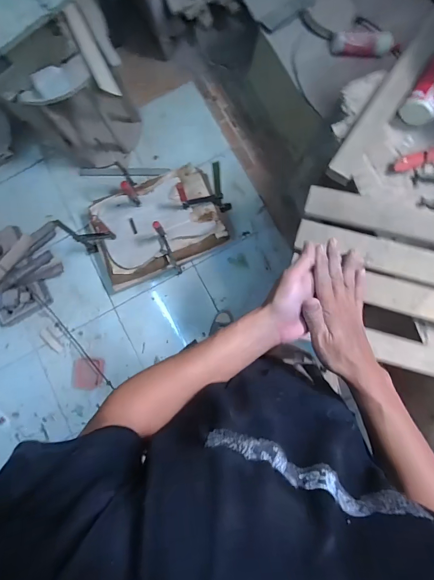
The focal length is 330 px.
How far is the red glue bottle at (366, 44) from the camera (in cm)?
110.5
